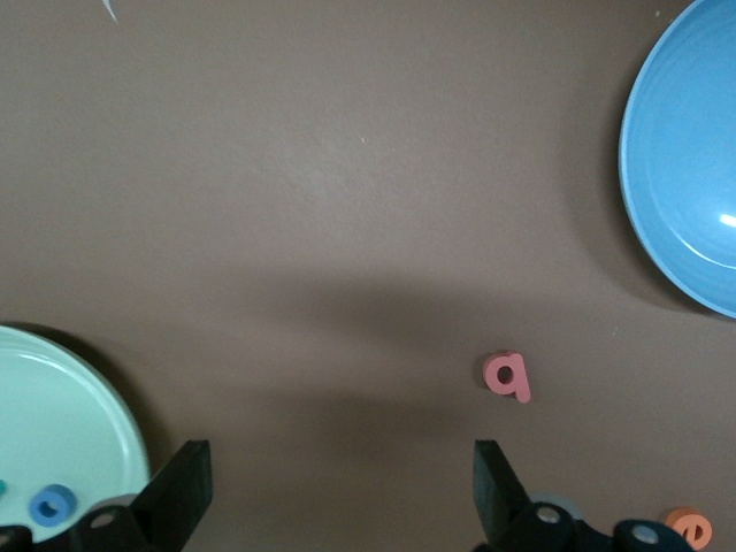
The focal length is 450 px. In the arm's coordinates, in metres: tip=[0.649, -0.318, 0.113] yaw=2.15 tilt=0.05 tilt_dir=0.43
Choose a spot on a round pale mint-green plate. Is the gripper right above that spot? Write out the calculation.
Round pale mint-green plate: pixel (70, 434)
Going straight down, the gripper lands at: (356, 353)
Gap right in the picture ≈ -0.184 m
Gap up in the picture ≈ -0.048 m
Picture right, in the arm's axes = (cos(yaw), sin(yaw)) = (cos(2.15), sin(2.15)) = (-0.547, 0.837)
Picture up, in the arm's axes = (-sin(yaw), cos(yaw)) = (-0.837, -0.547)
Move = gap right × picture right + gap up × picture up = -0.184 × (-0.547, 0.837) + (-0.048) × (-0.837, -0.547) = (0.141, -0.128) m
New position = tip + move = (0.649, -0.318) + (0.141, -0.128) = (0.790, -0.446) m
Length of the move = √(0.141² + (-0.128)²) = 0.190 m
Lined up (within 0.02 m)? 0.190 ≥ 0.02, so no
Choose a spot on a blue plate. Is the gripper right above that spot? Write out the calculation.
Blue plate: pixel (679, 132)
Going straight down, the gripper lands at: (356, 353)
Gap right in the picture ≈ 0.194 m
Gap up in the picture ≈ 0.130 m
Picture right, in the arm's axes = (cos(yaw), sin(yaw)) = (cos(2.15), sin(2.15)) = (-0.547, 0.837)
Picture up, in the arm's axes = (-sin(yaw), cos(yaw)) = (-0.837, -0.547)
Move = gap right × picture right + gap up × picture up = 0.194 × (-0.547, 0.837) + 0.130 × (-0.837, -0.547) = (-0.215, 0.091) m
New position = tip + move = (0.649, -0.318) + (-0.215, 0.091) = (0.434, -0.227) m
Length of the move = √((-0.215)² + 0.091²) = 0.233 m
Lined up (within 0.02 m)? 0.233 ≥ 0.02, so no
